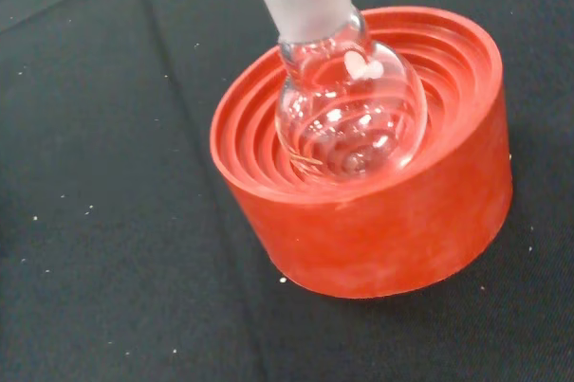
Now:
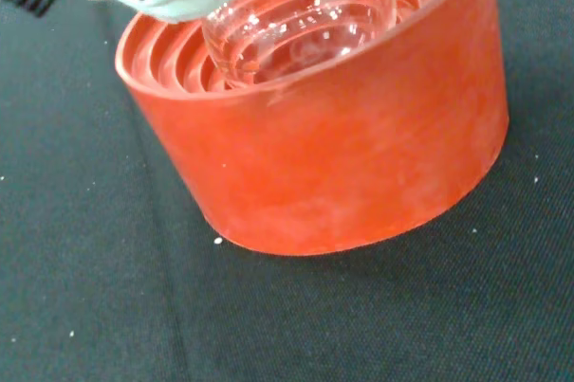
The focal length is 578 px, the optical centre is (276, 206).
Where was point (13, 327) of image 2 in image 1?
[126, 343]
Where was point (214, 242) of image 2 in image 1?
[280, 280]
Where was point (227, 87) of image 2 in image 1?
[293, 167]
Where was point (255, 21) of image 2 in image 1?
[320, 120]
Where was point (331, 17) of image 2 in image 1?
[378, 122]
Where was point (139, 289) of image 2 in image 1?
[223, 317]
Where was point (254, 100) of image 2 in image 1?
[326, 207]
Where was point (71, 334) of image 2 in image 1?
[174, 351]
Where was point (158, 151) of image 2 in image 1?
[225, 192]
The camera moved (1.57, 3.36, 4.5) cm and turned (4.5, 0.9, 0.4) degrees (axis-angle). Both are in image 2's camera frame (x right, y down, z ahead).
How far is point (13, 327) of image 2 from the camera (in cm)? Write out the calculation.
Same point in image 1: (126, 343)
Lens distortion: small
Corrected for the turn = (126, 343) rotated by (-4.5, -0.9, -0.4) degrees = (114, 394)
Shift in x = 114 - 13 = 101 px
Pixels from centre = 114 - 276 = -162 px
Depth = (focal length * move right - pixels from centre * move ahead) / shift = (578 * 1.57 - (-162) * 4.5) / 101 = (907.46 - (-729)) / 101 = 1636.46 / 101 = 16.2 cm
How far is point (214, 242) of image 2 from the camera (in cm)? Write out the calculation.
Same point in image 1: (280, 280)
Lens distortion: small
Corrected for the turn = (280, 280) rotated by (-4.5, -0.9, -0.4) degrees = (272, 327)
Shift in y = 327 - 242 = 85 px
Pixels from centre = 327 - 206 = 121 px
Depth = (focal length * move down - pixels from centre * move ahead) / shift = (578 * 3.36 - 121 * 4.5) / 85 = (1942.08 - 544.5) / 85 = 1397.58 / 85 = 16.4 cm
